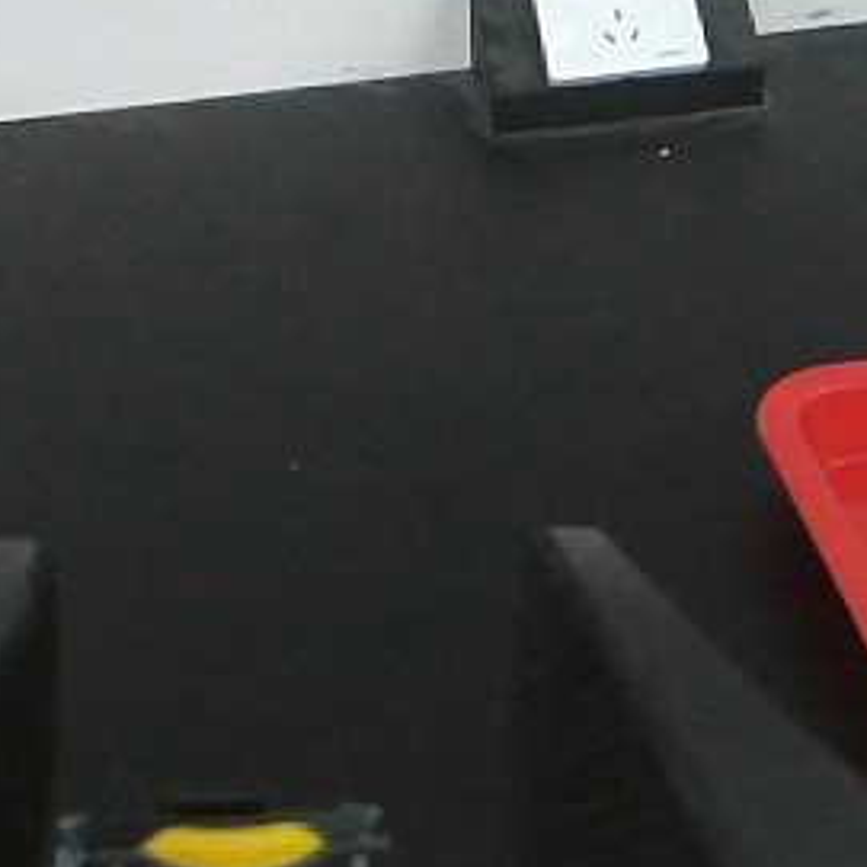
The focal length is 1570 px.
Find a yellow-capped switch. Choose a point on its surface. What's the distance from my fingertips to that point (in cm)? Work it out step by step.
Where the fingertips would meet: at (301, 640), depth ≈ 12.0 cm
Yellow-capped switch: at (222, 852), depth ≈ 10.6 cm
Forward = object depth - fingertip depth = 10.6 - 12.0 = -1.4 cm
Right of the fingertips ≈ -0.5 cm
Down from the fingertips ≈ 1.1 cm
Straight-line distance = √(forward² + right² + down²) = √((-1.4)² + (-0.5)² + 1.1²) = 1.8 cm
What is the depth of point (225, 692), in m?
0.533
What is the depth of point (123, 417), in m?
0.674
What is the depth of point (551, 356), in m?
0.679
